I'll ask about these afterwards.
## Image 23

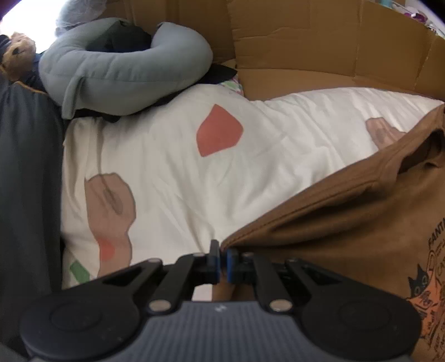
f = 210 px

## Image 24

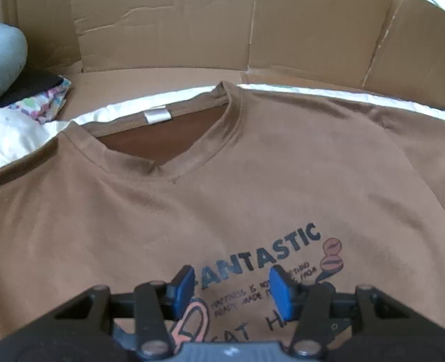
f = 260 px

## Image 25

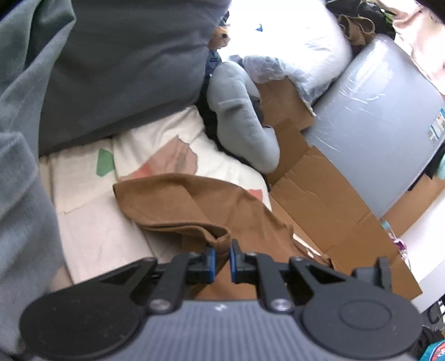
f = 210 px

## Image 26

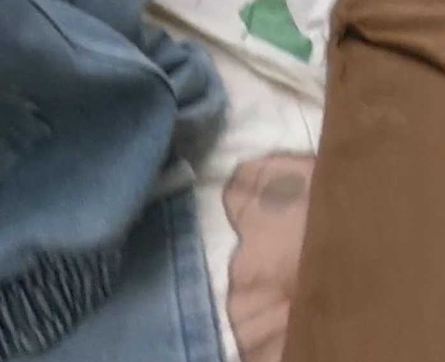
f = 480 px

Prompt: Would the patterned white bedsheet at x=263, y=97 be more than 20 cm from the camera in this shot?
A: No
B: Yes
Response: B: Yes

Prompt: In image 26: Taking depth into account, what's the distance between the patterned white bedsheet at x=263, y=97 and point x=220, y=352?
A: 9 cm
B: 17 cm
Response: B: 17 cm

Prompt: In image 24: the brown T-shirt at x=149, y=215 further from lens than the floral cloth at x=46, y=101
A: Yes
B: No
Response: B: No

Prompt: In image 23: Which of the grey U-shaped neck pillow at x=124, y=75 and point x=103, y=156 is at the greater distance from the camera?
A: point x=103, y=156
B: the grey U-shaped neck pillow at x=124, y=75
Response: A: point x=103, y=156

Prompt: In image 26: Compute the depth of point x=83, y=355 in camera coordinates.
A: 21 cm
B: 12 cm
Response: A: 21 cm

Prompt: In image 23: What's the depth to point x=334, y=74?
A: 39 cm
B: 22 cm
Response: A: 39 cm

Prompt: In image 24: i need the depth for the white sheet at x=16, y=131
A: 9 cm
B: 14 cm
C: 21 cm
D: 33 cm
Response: C: 21 cm

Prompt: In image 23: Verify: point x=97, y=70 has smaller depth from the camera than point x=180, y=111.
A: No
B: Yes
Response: B: Yes

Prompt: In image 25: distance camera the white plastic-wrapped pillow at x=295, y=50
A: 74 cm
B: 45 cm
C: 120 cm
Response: B: 45 cm

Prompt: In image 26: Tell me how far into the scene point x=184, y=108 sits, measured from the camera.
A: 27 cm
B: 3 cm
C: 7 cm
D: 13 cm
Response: A: 27 cm

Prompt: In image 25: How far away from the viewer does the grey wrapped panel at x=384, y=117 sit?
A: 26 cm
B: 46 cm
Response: B: 46 cm

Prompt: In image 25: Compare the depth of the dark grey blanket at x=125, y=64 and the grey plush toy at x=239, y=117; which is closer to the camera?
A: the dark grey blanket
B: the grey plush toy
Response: A: the dark grey blanket

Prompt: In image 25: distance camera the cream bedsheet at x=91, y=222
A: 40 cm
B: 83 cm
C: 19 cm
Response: C: 19 cm

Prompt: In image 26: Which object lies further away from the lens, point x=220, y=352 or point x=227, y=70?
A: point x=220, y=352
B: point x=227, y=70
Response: B: point x=227, y=70

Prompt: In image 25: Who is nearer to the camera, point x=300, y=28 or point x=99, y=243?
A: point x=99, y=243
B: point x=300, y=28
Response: A: point x=99, y=243

